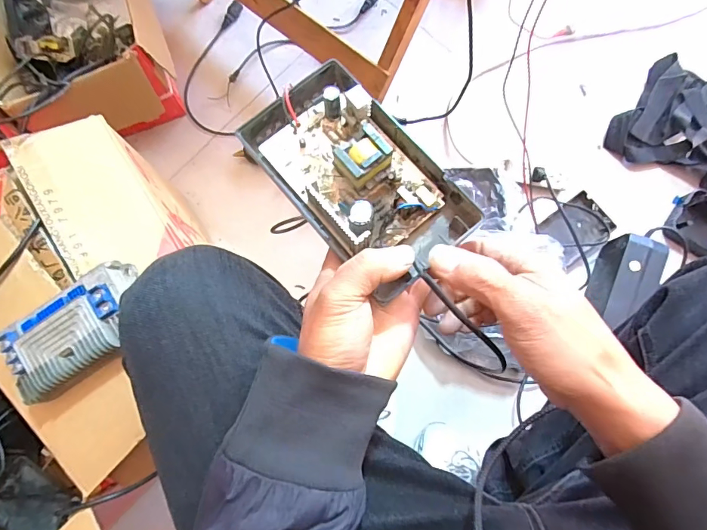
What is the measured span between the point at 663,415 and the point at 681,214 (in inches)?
28.07

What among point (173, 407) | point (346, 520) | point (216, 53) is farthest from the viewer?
point (216, 53)

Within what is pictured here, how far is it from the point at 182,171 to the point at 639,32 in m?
0.92

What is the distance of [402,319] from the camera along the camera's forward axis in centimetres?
32.0

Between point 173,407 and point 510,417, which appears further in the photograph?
point 510,417

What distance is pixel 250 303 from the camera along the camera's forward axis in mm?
324

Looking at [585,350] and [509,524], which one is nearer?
[585,350]

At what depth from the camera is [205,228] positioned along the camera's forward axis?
2.725 feet

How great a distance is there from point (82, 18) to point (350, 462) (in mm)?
971

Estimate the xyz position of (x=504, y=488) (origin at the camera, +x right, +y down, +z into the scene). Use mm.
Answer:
(186, 275, 537)

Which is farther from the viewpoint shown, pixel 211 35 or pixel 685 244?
pixel 211 35

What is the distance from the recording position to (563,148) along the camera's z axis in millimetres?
814

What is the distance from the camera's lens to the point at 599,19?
0.86 metres

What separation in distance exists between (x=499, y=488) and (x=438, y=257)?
406mm

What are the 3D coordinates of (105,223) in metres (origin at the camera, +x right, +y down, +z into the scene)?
(-0.298, -0.050, 0.522)

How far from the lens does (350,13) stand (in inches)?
34.77

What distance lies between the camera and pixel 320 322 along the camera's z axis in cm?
27.3

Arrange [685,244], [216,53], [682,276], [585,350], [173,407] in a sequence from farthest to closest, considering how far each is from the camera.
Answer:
[216,53] → [685,244] → [682,276] → [173,407] → [585,350]

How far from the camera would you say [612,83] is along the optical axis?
2.758 ft

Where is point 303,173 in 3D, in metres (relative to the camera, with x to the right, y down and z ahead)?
(-0.037, -0.068, 0.323)

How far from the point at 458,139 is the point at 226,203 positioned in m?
0.46

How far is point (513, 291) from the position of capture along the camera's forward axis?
246mm

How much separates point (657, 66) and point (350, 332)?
0.89 m
